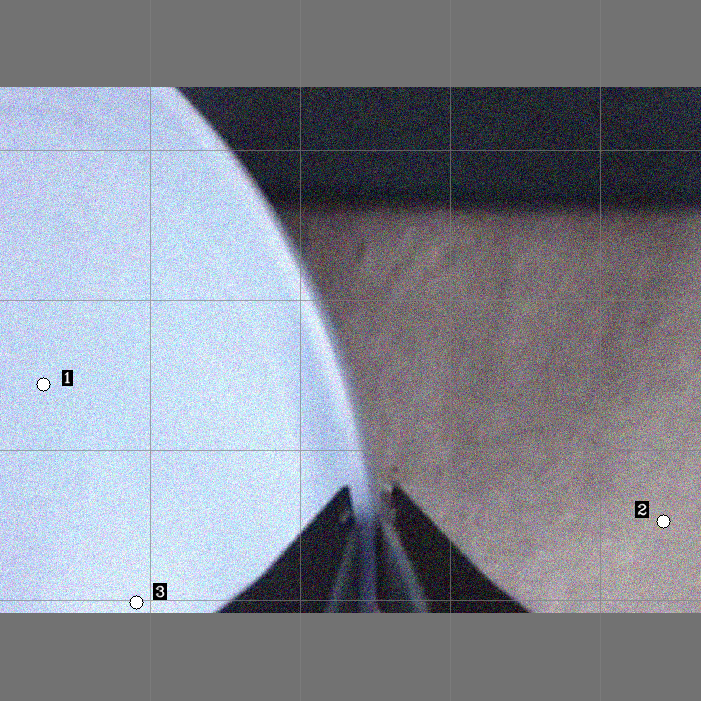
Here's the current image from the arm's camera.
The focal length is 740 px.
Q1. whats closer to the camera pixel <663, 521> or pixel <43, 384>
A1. Pixel <43, 384>

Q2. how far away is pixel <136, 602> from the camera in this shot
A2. 177 mm

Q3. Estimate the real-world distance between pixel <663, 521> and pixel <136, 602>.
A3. 162 mm

